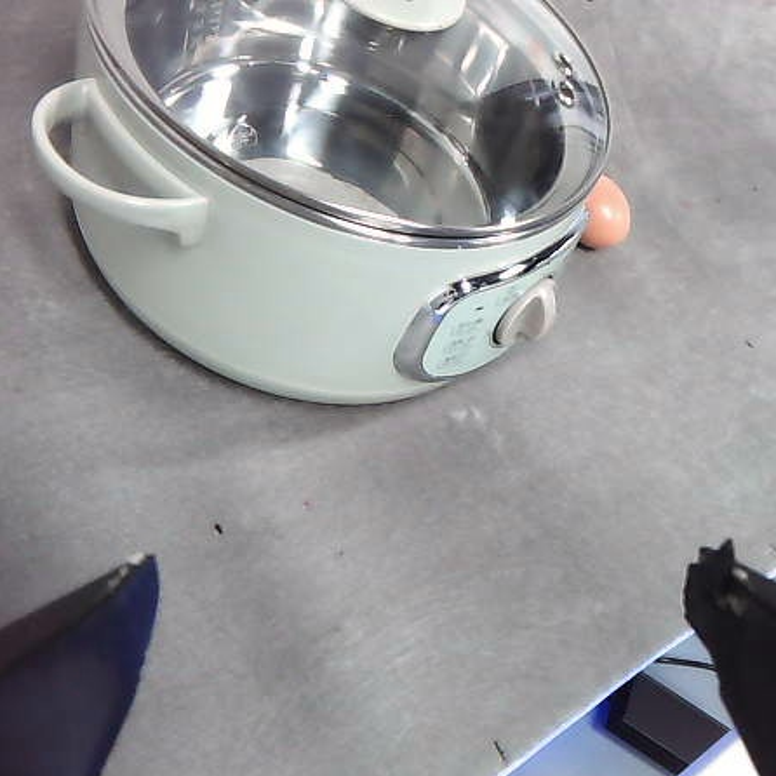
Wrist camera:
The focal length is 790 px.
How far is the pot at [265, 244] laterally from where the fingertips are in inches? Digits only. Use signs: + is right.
-2.4
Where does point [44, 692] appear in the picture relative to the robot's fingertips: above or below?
below
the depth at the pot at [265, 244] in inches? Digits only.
11.9
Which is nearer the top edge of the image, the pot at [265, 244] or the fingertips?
the pot at [265, 244]
